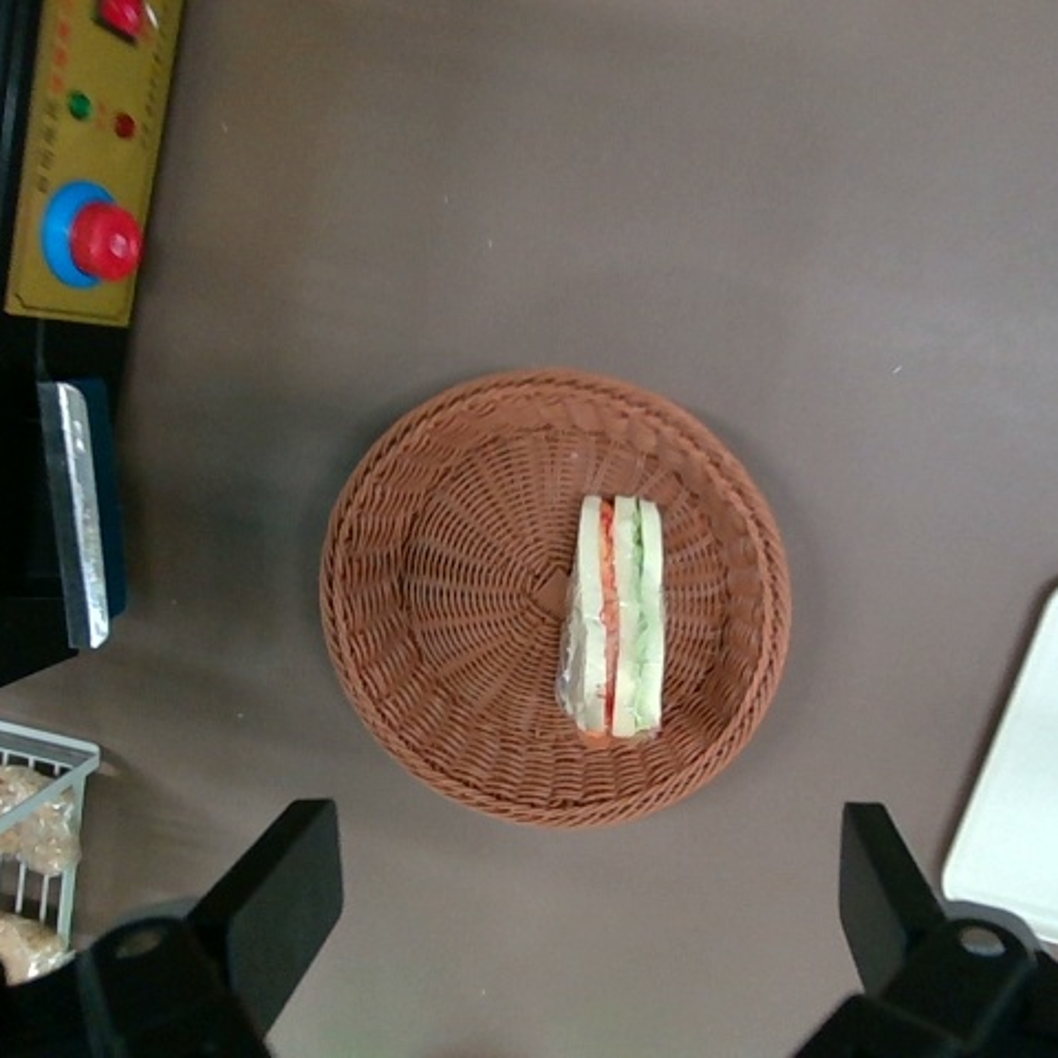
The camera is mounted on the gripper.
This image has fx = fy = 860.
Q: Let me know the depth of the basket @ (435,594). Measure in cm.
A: 57.3 cm
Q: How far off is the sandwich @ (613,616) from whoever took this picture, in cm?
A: 48.8 cm
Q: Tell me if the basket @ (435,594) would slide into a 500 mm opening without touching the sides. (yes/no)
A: yes
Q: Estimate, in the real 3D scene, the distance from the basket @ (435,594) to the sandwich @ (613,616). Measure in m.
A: 0.150 m
